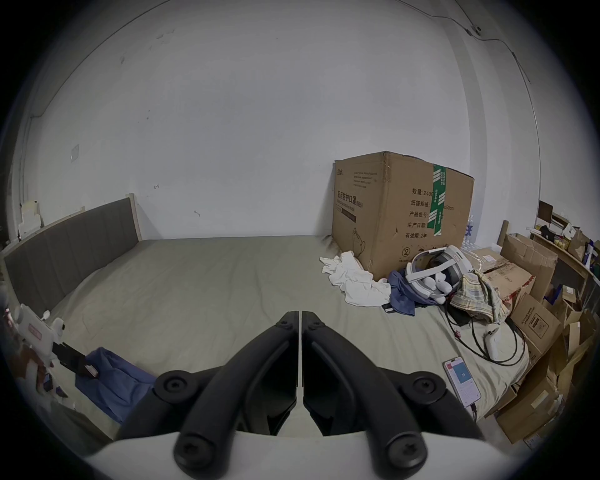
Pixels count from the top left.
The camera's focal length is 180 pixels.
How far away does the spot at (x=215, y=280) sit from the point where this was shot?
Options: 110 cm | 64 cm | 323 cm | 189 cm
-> 64 cm
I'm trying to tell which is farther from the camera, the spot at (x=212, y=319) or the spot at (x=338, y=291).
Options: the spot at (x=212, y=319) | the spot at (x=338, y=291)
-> the spot at (x=338, y=291)
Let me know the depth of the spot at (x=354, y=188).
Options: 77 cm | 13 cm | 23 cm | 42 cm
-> 77 cm
